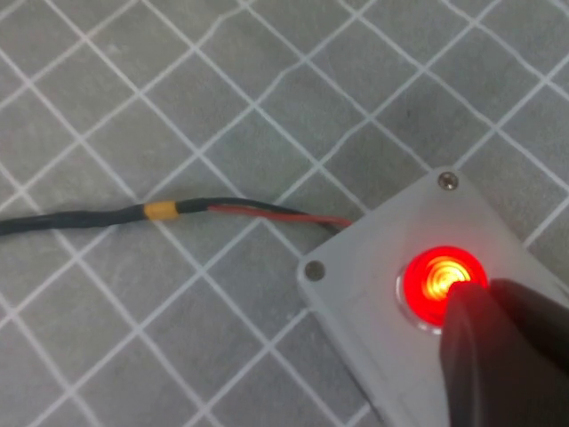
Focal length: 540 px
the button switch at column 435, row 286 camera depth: 7in
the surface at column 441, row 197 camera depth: 8in
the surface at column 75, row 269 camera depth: 11in
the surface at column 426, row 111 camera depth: 11in
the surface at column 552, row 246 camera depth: 10in
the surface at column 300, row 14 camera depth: 12in
